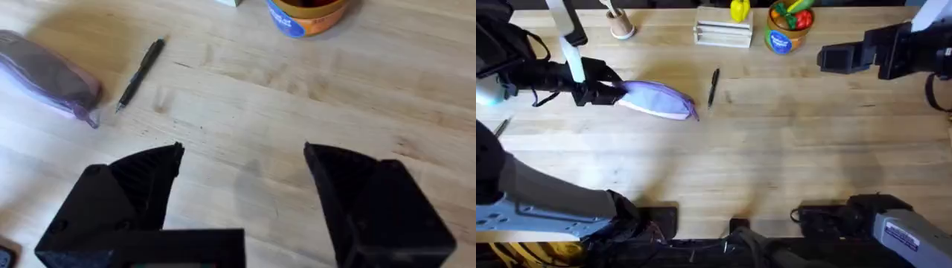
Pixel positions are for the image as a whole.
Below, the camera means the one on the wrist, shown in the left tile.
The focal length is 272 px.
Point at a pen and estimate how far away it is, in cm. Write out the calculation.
Location: (140, 74)
Edges: (118, 111), (162, 38)
Size in pixels = √((162 − 118)² + (111 − 38)²) = 85 px
Real size ≈ 14.6 cm
Distance from the camera = focal length × real size ÷ size in pixels = 272 × 14.6 ÷ 85 = 46.7 cm
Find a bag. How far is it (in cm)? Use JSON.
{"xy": [48, 75], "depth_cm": 40.2}
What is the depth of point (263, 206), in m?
0.403
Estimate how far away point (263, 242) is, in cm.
39.4
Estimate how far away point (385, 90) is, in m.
0.409
